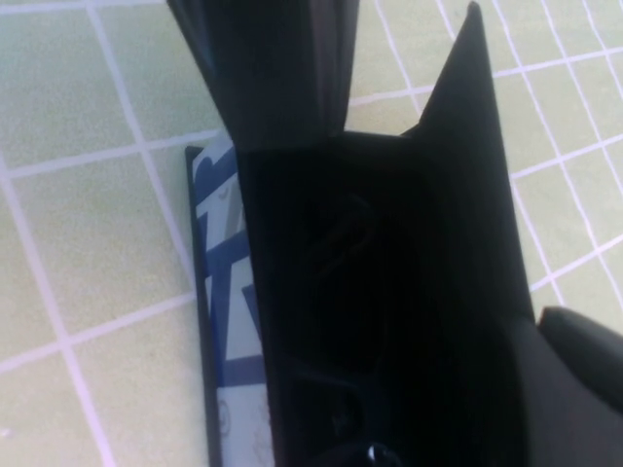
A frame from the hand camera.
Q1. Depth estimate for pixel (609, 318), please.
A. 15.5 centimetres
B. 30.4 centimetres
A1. B

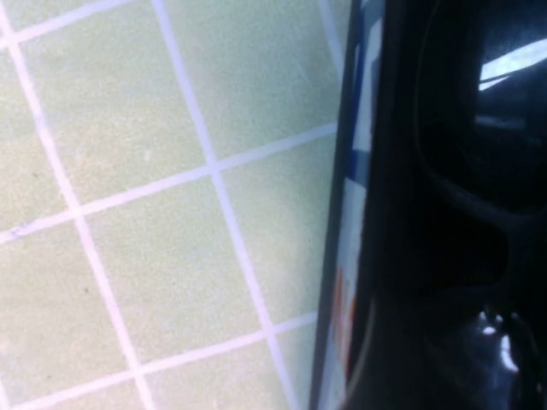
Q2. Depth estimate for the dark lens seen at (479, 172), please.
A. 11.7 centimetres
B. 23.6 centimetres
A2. A

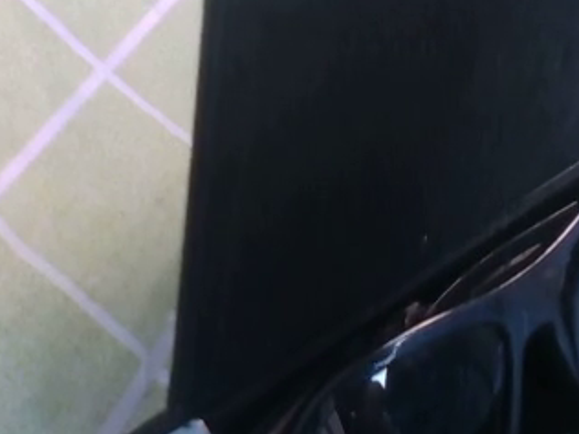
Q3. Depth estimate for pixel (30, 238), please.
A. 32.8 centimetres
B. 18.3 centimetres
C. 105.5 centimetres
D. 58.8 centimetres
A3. B

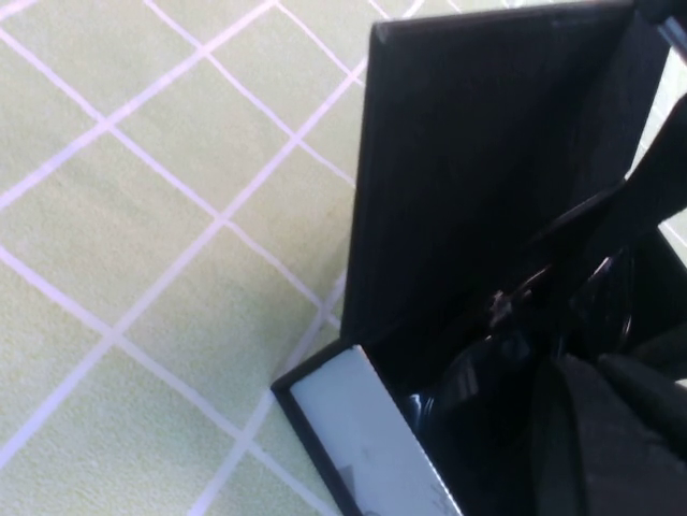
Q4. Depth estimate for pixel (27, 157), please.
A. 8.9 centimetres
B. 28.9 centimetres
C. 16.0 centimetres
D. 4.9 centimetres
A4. C

